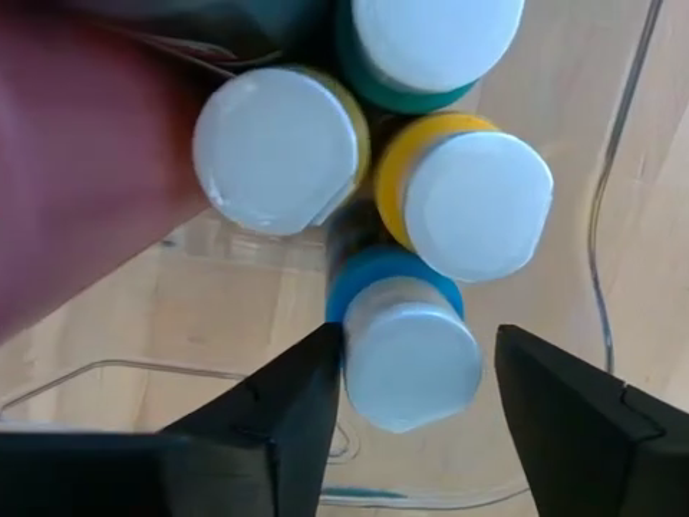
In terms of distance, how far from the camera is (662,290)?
0.195m

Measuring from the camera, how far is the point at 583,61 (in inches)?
6.63

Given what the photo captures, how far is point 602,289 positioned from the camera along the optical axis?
19.5 cm

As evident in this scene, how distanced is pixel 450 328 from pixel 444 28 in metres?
0.050

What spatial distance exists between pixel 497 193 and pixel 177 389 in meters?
0.173

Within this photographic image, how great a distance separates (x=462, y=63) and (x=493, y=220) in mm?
26

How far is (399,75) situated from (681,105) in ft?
0.529

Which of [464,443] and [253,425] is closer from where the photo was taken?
[253,425]

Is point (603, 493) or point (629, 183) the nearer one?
point (603, 493)

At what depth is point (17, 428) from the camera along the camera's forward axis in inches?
8.16

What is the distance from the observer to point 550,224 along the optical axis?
18.6 cm

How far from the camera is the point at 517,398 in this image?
9.1 centimetres

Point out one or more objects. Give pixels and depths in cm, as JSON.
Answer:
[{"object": "white cap", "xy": [406, 352], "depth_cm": 8.3}]

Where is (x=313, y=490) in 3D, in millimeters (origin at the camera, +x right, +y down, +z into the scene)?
(-5, 41, 82)

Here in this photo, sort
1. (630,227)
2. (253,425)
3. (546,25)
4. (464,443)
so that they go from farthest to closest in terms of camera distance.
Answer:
(464,443) > (630,227) > (546,25) > (253,425)

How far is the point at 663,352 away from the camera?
20.4cm

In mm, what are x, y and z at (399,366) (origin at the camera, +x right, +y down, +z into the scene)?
(10, 20, 84)

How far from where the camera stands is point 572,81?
0.559 feet
